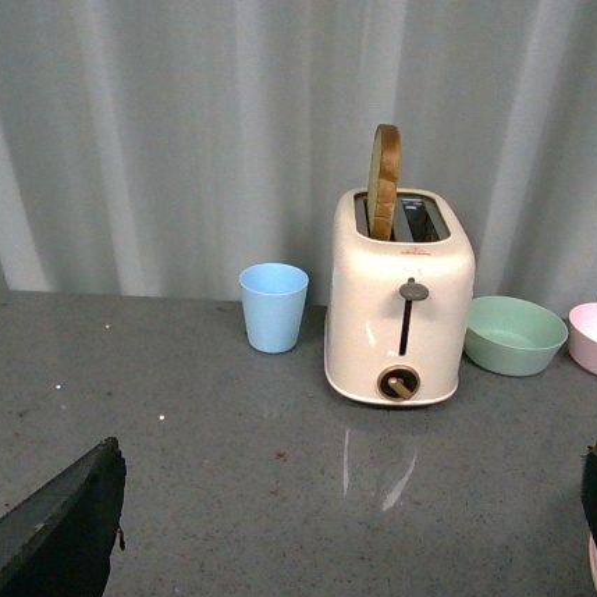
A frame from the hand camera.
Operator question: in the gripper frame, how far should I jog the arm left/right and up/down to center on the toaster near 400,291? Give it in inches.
The in-plane displacement from the gripper axis to the toaster near 400,291 amounts to 3 in to the right and 5 in down.
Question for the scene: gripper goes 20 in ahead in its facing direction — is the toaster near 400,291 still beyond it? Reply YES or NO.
NO
